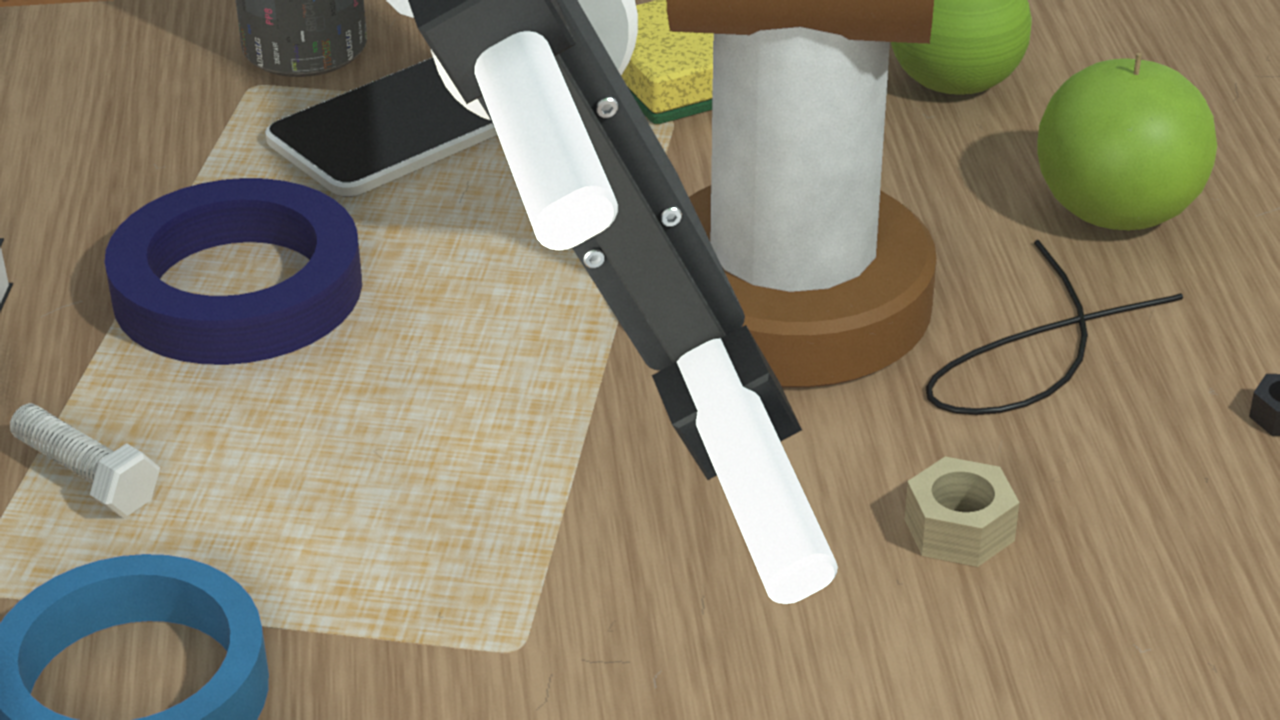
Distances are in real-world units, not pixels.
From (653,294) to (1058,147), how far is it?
0.58m

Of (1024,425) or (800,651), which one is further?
(1024,425)

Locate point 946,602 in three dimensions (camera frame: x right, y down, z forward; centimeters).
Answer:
(11.8, 9.3, 89.7)

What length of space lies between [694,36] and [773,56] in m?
0.26

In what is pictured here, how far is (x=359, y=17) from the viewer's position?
1216 millimetres

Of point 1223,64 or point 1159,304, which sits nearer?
point 1159,304

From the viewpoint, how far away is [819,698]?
857mm

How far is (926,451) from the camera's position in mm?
969

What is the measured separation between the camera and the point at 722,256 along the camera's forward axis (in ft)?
3.32

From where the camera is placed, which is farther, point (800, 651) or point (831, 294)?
point (831, 294)

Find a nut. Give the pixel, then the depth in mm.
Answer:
[961, 528], 903 mm

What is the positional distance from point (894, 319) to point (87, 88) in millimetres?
465

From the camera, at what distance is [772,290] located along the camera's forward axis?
1.00m

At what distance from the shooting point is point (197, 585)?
0.87 meters

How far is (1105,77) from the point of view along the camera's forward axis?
106.5 cm

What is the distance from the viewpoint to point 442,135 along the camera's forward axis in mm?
1152

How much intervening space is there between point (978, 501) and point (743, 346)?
41.7 centimetres

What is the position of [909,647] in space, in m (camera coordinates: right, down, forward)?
(0.101, 0.108, 0.877)
